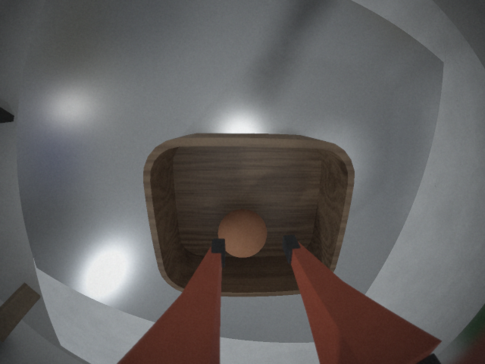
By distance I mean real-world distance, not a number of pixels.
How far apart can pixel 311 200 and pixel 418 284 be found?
0.890 feet

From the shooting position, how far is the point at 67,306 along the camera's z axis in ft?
0.795

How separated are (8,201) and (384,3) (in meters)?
2.696

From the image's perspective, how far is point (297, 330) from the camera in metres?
0.243

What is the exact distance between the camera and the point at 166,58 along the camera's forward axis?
15.2 cm

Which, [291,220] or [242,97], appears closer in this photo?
[242,97]

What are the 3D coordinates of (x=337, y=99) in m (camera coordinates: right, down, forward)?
(0.082, -0.071, 0.164)

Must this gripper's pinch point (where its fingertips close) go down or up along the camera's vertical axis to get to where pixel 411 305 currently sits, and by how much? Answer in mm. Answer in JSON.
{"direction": "down", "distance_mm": 184}

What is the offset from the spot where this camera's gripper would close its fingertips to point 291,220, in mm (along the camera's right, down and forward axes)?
(38, 1, 74)

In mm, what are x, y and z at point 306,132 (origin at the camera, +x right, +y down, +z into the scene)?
(54, -42, 172)

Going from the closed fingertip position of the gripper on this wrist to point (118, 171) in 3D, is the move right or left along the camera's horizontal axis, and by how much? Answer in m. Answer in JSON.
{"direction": "left", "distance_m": 0.123}

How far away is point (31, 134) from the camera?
0.535ft

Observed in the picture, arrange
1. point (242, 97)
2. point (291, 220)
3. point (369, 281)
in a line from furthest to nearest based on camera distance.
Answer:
point (369, 281)
point (291, 220)
point (242, 97)

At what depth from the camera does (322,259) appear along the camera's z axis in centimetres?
16.5

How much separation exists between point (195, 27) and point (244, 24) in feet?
0.134

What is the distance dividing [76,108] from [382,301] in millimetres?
457

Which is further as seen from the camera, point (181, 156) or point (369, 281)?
point (369, 281)

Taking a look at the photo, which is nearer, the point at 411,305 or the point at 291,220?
the point at 291,220

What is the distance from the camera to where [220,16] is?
0.467 ft

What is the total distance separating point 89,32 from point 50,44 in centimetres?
6.5

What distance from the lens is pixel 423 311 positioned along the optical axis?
0.865ft

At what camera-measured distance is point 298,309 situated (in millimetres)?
230

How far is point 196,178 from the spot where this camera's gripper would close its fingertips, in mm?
86

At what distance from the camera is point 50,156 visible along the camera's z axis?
171mm

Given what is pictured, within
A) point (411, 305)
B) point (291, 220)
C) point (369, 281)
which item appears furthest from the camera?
point (411, 305)

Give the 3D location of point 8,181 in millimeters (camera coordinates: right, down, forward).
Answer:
(-2180, -4, 1129)

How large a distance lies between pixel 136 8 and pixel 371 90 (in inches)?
9.11
